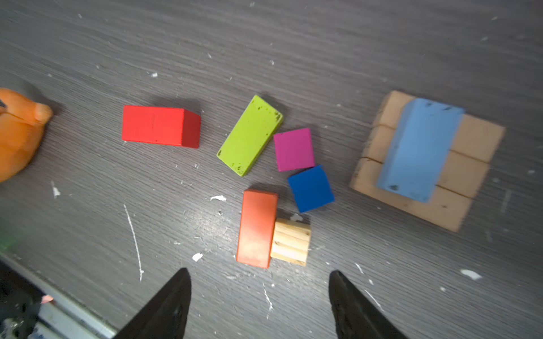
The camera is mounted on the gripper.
When handing tools across in bottom-to-top image order, which of the dark blue cube seen at (310, 185) or the lime bar passes over last?
Answer: the lime bar
If a horizontal line sweeps down the photo from its top edge, which would it touch first, the lime bar or the orange block seen at (259, 208)?
Answer: the lime bar
